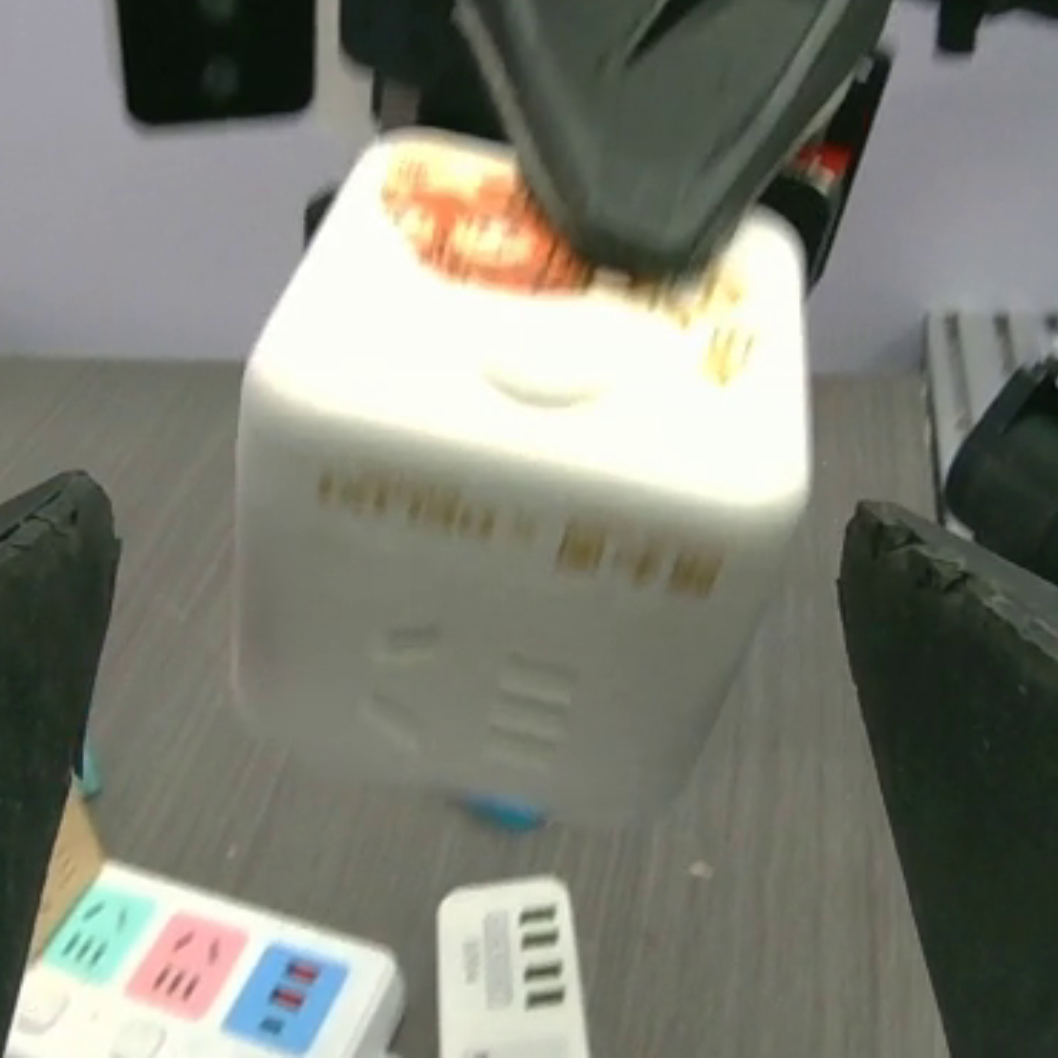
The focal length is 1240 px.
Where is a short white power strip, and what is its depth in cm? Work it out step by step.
Position in the image: (506, 927)
Edges: (440, 967), (577, 967)
Size in the image = 577 - 440 = 137 px
Actual size: about 4.8 cm
Depth = focal length * actual size / size in the image = 1240 * 4.8 / 137 = 43.4 cm
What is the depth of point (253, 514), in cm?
12.2
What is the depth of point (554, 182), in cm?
14.2
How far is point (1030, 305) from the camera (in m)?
0.773
